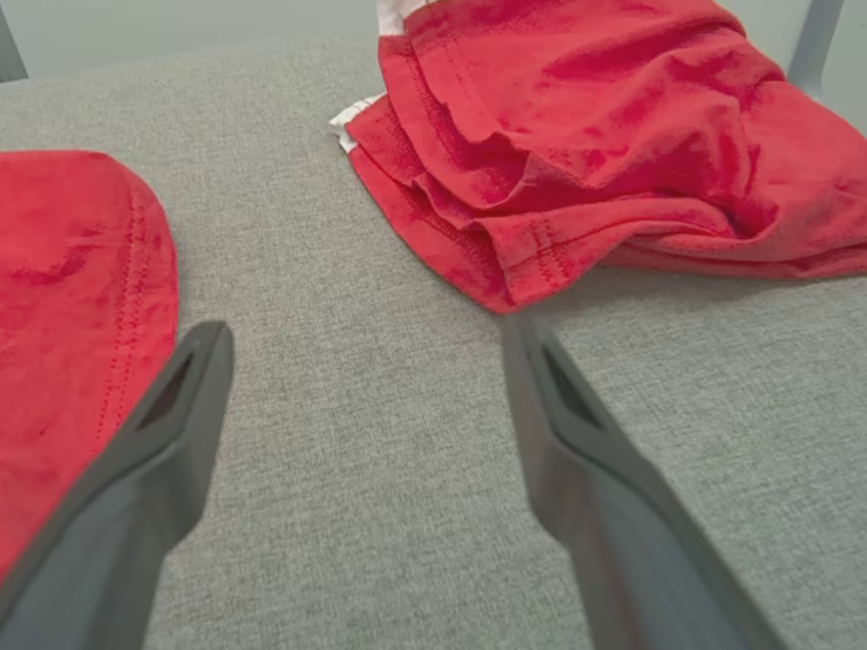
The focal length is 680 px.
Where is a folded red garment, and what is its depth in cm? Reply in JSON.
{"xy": [617, 124], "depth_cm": 22.5}
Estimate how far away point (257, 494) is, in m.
0.180
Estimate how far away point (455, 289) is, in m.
0.228
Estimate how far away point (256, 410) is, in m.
0.198
